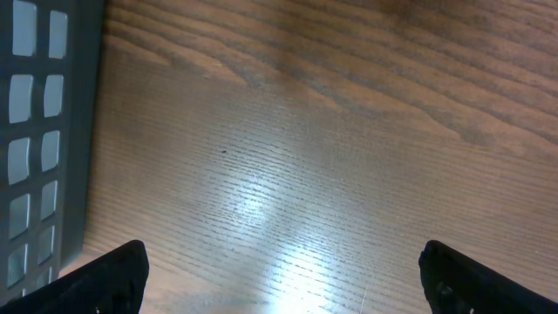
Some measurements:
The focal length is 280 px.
**Question:** Find the depth of point (359, 150). [cm]
**Answer:** Around 21.4 cm.

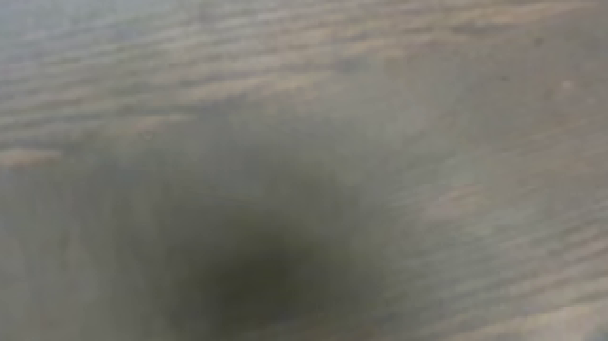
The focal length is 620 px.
**Question:** Find the depth of point (186, 29). [cm]
**Answer:** Around 40.0 cm.

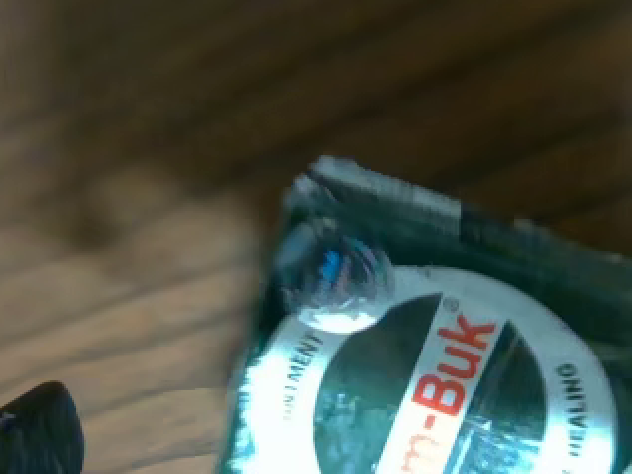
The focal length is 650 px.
**Question:** Find the depth of point (8, 112). [cm]
**Answer:** Around 12.7 cm.

